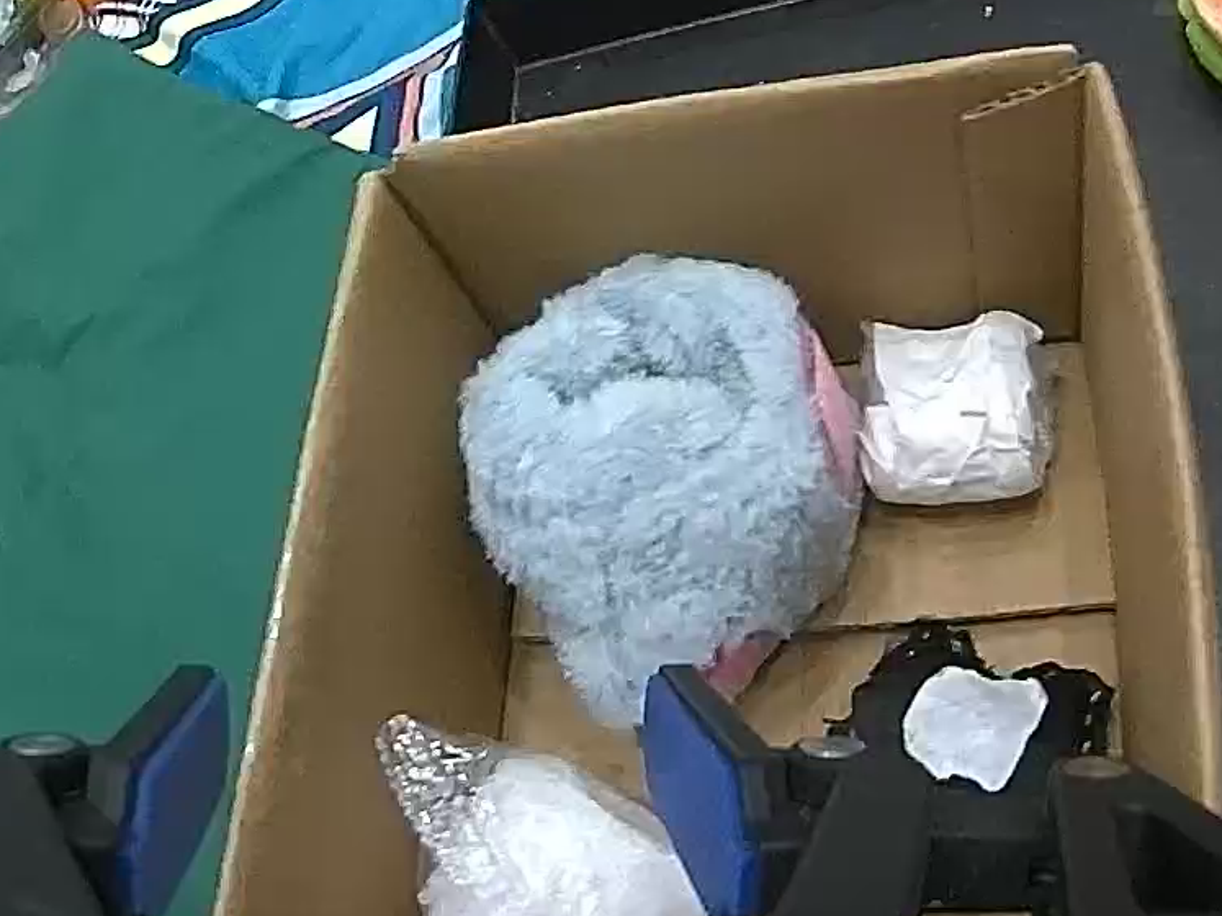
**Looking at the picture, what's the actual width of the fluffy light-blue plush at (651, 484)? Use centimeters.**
Around 7.0 centimeters, I'd say.

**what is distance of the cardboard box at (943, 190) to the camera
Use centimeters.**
Maybe 23.2 centimeters.

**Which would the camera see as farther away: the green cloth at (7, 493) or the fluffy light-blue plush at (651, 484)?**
I'd go with the green cloth.

